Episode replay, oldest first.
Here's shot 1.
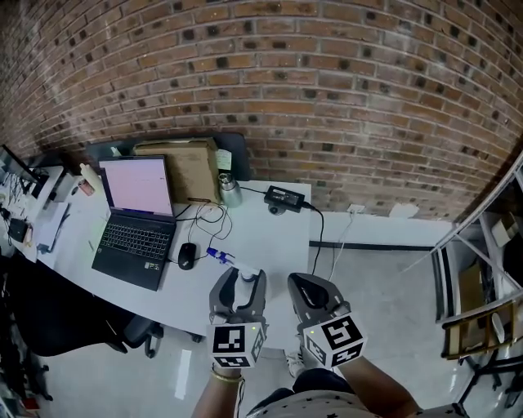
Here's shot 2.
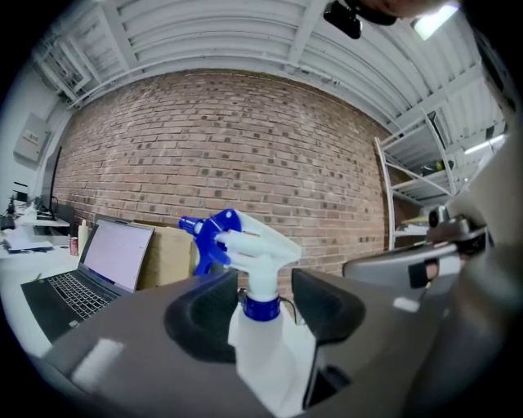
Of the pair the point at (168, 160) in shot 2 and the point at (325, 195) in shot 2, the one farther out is the point at (325, 195) in shot 2.
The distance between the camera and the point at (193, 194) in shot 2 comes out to fifty-nine centimetres.
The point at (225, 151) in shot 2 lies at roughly sixty-five centimetres from the camera.
